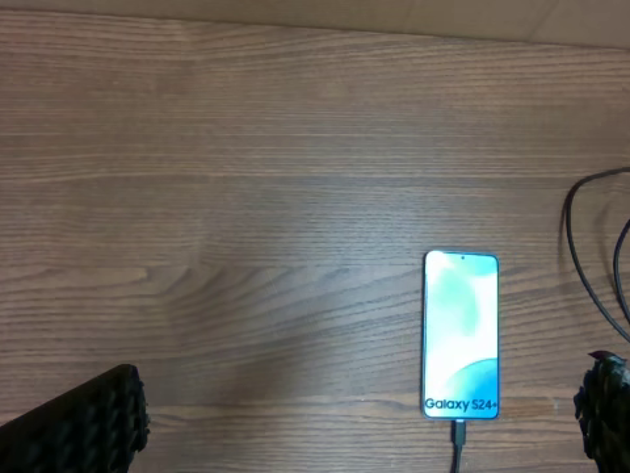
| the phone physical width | 7.5 centimeters |
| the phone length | 15.7 centimeters |
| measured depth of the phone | 40.8 centimeters |
